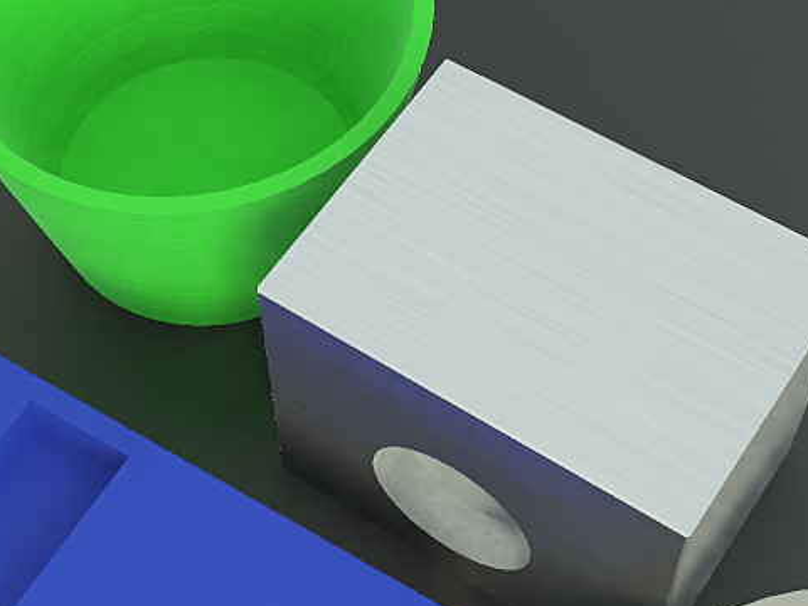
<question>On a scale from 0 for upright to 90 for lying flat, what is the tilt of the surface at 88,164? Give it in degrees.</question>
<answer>90</answer>
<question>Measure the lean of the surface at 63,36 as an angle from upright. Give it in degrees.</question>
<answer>13</answer>
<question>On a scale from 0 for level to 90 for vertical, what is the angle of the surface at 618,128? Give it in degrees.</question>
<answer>0</answer>
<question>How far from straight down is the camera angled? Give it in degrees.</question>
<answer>32</answer>
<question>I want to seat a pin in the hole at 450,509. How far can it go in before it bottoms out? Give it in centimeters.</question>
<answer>1</answer>
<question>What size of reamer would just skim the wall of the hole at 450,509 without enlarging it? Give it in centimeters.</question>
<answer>4</answer>
